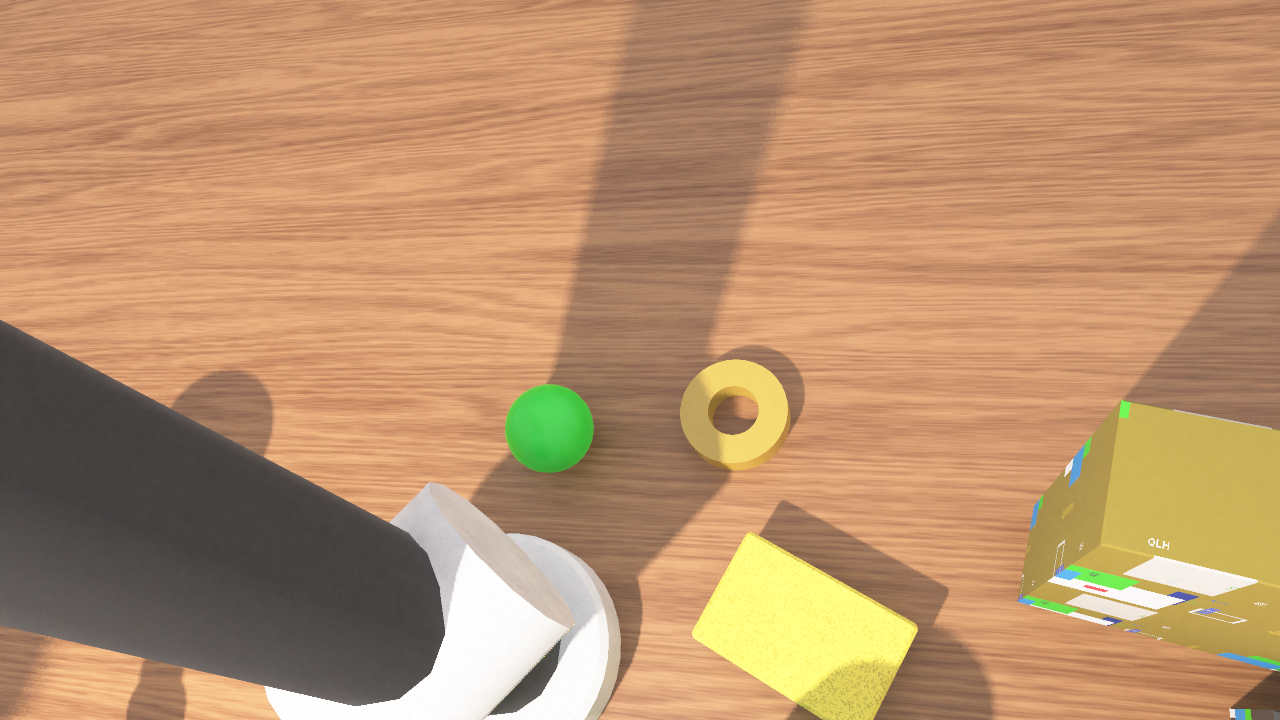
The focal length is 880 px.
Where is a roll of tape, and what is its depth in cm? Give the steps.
Position in the image: (726, 386)
Opposite edges: (697, 375), (775, 453)
Size in the image = sqrt((775 - 697)^2 + (453 - 375)^2) = 110 px
True size: about 7.0 cm
Depth = focal length * true size / size in the image = 880 * 7.0 / 110 = 56.0 cm
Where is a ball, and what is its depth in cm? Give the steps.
Position in the image: (549, 428)
Opposite edges: (549, 384), (549, 472)
Size in the image = 472 - 384 = 88 px
True size: about 5.5 cm
Depth = focal length * true size / size in the image = 880 * 5.5 / 88 = 55.0 cm
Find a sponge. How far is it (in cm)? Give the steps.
Position in the image: (804, 632)
Opposite edges: (717, 586), (890, 683)
Size in the image = sqrt((890 - 717)^2 + (683 - 586)^2) = 198 px
True size: about 10.4 cm
Depth = focal length * true size / size in the image = 880 * 10.4 / 198 = 46.2 cm
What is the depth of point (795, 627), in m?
0.48
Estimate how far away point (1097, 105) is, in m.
0.58
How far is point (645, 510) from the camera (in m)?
0.56
